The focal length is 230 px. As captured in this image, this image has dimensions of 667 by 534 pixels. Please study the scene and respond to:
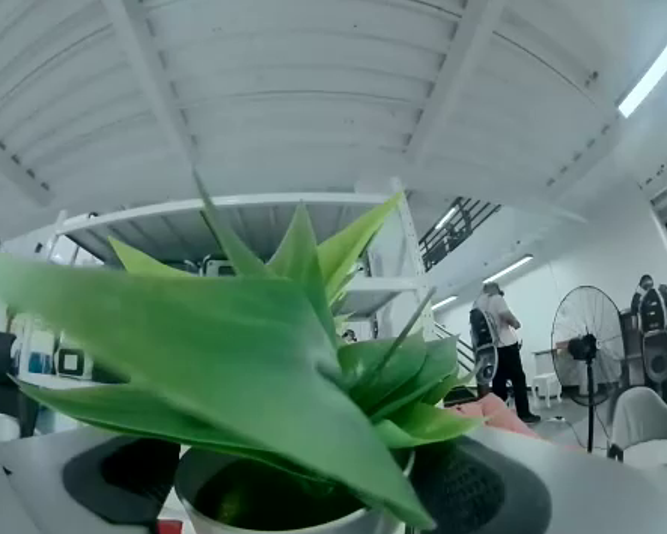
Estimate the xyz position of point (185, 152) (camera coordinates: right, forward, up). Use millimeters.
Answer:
(-1140, 1543, 973)

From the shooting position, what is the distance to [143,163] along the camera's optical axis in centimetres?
165.0

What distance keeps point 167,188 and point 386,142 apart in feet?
7.017

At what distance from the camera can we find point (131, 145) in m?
1.461

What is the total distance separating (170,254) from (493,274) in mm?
5477

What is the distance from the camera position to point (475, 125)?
182.8cm

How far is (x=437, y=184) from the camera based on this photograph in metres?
2.175

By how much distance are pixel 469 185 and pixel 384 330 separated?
6.135 feet

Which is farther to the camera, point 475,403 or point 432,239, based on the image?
point 432,239

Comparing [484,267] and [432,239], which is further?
[432,239]

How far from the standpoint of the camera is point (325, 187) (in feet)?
7.040

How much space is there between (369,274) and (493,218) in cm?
301.6

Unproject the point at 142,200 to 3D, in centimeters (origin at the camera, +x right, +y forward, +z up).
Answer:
(-196.8, 189.7, 78.5)

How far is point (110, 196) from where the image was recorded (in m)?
1.744

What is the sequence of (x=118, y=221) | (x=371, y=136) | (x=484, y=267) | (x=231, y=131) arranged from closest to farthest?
(x=118, y=221), (x=231, y=131), (x=371, y=136), (x=484, y=267)

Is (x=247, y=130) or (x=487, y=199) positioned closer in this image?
(x=247, y=130)

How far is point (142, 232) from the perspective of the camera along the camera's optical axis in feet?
3.391

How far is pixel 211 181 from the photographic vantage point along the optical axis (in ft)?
6.444

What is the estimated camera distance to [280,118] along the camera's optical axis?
5.516ft

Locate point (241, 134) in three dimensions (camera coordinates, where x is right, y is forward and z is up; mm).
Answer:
(-732, 1738, 1152)

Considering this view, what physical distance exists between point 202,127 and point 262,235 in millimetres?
1209

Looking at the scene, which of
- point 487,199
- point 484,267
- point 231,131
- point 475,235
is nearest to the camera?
point 231,131

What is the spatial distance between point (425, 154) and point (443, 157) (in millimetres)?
422
